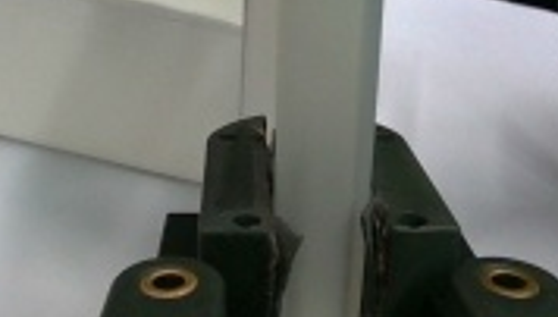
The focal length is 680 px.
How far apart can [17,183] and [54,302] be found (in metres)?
0.067

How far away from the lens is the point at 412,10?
455mm

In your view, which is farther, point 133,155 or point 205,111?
point 133,155

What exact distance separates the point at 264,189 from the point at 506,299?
3.2 cm

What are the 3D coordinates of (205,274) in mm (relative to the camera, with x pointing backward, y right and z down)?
(-75, -8, 13)

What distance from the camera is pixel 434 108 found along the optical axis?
1.254 feet

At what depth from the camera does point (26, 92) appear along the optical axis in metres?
0.286

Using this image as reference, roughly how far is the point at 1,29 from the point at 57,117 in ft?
0.153

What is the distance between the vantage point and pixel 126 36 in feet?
0.837

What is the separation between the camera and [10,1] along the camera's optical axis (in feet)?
0.832

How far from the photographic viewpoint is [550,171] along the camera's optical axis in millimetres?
359

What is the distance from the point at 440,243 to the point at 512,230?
0.262m

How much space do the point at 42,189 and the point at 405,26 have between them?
25.3 cm

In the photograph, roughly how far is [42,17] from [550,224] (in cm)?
24.6

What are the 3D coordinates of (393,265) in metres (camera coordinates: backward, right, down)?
(-0.079, 0.013, 0.012)

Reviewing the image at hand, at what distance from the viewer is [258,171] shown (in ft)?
0.306

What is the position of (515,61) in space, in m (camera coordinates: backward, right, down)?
(-0.430, 0.145, -0.060)

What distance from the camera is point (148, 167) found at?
30.7 cm

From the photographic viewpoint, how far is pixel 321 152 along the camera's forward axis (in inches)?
2.98
